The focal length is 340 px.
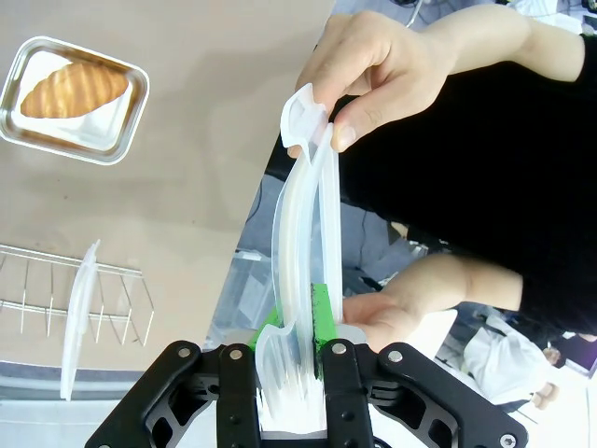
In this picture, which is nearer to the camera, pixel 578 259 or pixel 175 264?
pixel 578 259

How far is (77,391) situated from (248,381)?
1.84 metres

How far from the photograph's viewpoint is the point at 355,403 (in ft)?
0.26

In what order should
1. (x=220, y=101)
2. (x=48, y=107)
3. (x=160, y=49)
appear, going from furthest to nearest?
1. (x=220, y=101)
2. (x=160, y=49)
3. (x=48, y=107)

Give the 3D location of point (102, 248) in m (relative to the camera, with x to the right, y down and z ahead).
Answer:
(-0.292, 0.025, 0.447)

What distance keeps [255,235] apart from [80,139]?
138.3 centimetres

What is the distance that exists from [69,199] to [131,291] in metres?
0.18

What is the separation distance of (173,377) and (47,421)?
1.71 m

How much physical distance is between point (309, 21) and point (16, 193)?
0.53m

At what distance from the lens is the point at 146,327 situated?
1.766 feet

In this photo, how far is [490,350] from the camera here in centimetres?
232.6

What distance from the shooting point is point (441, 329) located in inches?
58.12

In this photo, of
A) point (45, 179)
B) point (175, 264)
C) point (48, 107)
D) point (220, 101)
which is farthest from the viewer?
point (175, 264)

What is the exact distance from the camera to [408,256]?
2.77 meters

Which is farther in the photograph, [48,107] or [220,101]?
[220,101]

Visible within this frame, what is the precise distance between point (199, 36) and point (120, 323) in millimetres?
468

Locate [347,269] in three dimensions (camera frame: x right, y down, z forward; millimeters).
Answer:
(319, 245, 2207)

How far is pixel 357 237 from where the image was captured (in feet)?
7.38

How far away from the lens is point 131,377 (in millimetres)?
1534

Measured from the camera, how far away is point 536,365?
6.530ft

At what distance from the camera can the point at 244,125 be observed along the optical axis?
522mm

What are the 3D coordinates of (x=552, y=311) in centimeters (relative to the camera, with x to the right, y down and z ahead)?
(34.8, 10.9, 36.4)

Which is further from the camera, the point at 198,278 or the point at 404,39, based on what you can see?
the point at 198,278
